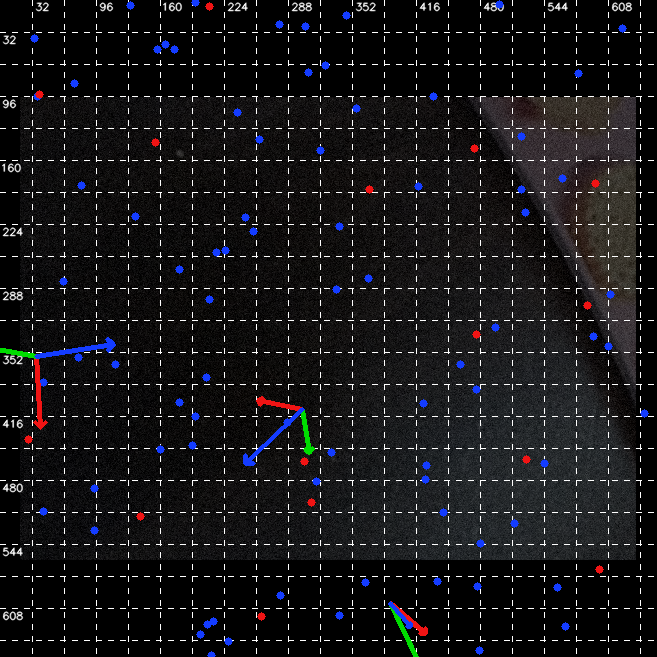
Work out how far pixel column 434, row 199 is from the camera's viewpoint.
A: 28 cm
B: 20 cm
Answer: B
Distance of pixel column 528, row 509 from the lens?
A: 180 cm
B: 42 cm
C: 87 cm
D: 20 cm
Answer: D
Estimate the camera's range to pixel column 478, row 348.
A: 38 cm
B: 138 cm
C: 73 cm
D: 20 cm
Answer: D
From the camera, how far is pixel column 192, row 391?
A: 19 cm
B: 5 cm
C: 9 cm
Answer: A
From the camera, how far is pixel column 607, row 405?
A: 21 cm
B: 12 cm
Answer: A
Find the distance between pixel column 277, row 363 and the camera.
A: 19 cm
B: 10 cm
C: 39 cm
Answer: A
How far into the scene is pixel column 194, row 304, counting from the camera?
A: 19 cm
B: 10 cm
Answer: A
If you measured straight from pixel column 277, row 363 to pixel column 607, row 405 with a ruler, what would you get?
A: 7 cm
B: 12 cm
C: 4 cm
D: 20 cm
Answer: B
